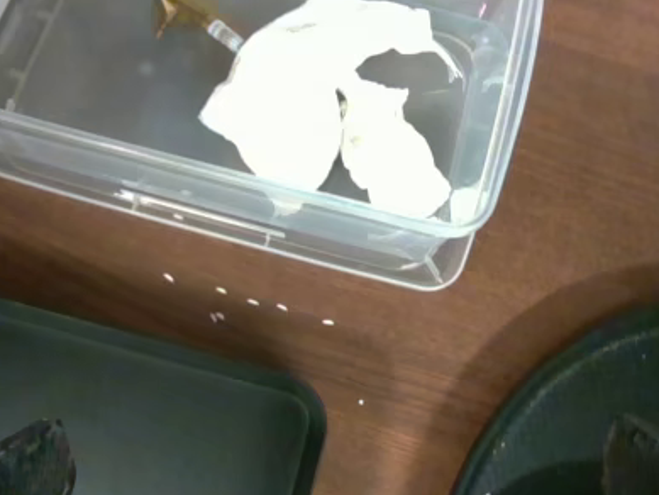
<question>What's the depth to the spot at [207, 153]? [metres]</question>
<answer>0.355 m.</answer>
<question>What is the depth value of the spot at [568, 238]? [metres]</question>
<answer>Somewhere near 0.344 m.</answer>
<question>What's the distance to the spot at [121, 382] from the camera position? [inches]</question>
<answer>Maybe 12.6 in.</answer>
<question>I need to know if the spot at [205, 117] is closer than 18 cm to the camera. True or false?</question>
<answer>false</answer>
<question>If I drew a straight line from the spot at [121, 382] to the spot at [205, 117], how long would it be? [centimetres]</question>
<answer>Somewhere around 16.2 cm.</answer>
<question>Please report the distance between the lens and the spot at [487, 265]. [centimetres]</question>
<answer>33.9 cm.</answer>
